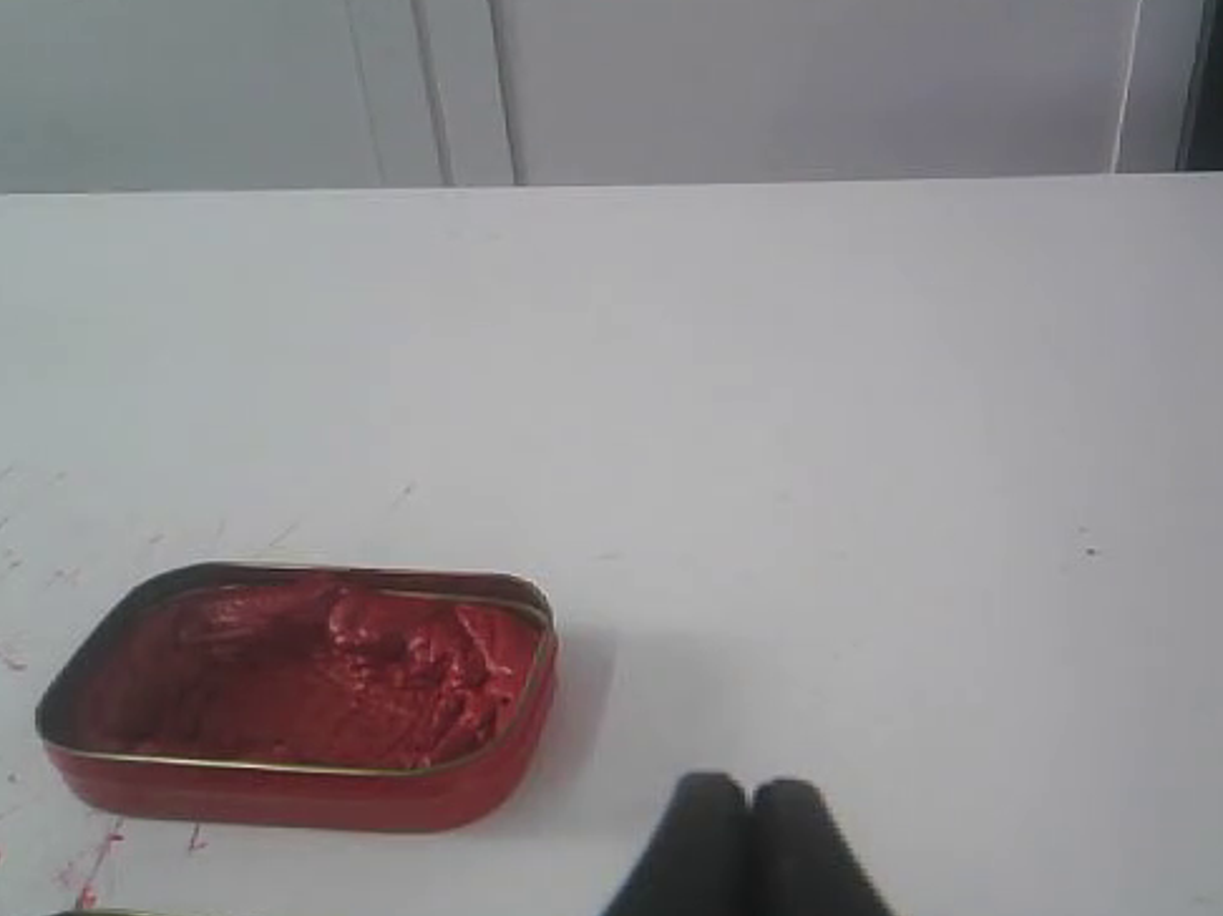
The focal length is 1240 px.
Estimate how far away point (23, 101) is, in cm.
85.5
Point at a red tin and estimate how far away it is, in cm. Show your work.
Position in the image: (144, 786)
Edge pixels: (50, 685), (548, 707)
Span in pixels = √((548 − 50)² + (707 − 685)²) = 498 px
Actual span ≈ 13.4 cm
Depth = focal length × actual span / span in pixels = 1240 × 13.4 / 498 = 33.4 cm
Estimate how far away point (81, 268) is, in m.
0.617
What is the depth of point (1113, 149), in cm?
82.8
